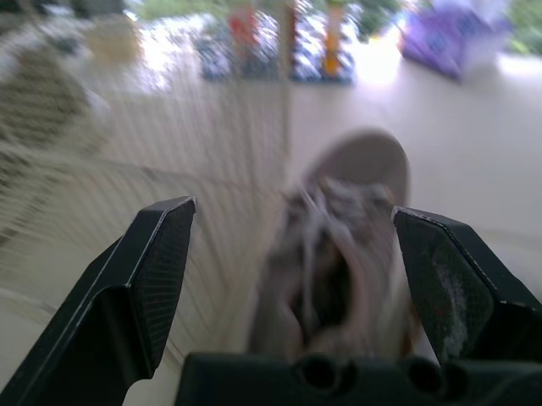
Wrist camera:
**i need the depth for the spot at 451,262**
about 70 mm

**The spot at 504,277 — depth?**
about 63 mm

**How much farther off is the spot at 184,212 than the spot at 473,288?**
about 28 mm

